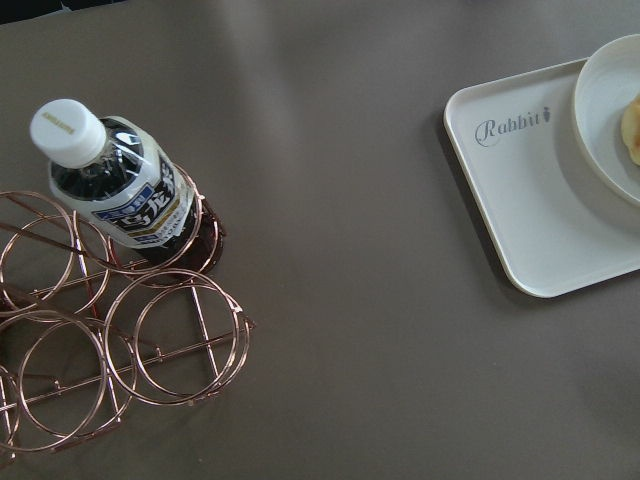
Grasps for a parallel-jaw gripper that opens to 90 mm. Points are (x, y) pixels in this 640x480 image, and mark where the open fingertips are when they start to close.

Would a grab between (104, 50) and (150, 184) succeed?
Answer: No

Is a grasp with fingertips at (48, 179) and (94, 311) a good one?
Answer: No

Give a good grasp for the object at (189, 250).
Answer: [[13, 172], [135, 98]]

